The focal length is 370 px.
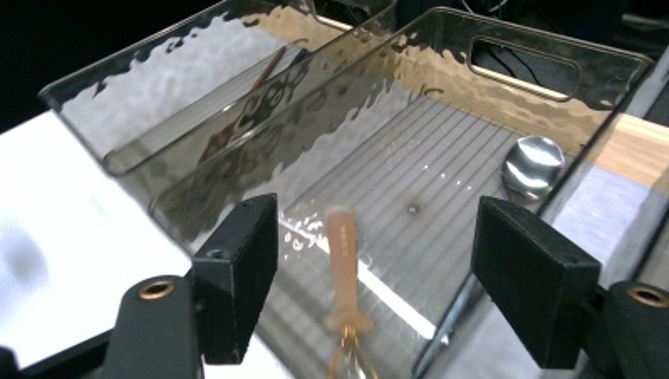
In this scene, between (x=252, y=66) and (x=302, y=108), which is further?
(x=252, y=66)

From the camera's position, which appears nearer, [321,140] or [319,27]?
[321,140]

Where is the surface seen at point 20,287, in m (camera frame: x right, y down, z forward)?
(-0.228, 0.071, 0.266)

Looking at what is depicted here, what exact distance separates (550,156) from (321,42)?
0.279m

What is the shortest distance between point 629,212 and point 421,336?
0.160 m

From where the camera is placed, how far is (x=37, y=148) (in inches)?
14.78

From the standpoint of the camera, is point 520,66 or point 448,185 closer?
point 448,185

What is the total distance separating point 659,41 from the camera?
133.9 cm

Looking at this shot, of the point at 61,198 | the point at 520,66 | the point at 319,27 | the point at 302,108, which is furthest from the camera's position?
the point at 520,66

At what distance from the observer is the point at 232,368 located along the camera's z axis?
0.206m

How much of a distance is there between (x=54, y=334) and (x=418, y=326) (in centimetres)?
23.2

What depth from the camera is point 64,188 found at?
1.080ft

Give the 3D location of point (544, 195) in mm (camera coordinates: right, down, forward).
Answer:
(141, 4, 243)

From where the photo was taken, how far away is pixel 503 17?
1.387m

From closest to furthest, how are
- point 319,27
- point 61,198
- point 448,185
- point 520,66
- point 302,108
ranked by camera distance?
point 302,108, point 448,185, point 61,198, point 319,27, point 520,66

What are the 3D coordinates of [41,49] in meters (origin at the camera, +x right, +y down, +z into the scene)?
(-0.567, -0.271, 0.711)

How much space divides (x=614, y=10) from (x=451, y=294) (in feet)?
4.202

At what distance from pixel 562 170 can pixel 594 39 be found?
48.02 inches

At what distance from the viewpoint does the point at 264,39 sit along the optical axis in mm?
408

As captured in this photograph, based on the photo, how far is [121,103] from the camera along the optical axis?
1.093 feet

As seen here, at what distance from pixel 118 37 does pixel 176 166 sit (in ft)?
2.431

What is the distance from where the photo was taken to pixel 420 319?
206 millimetres

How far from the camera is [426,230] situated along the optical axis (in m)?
0.243
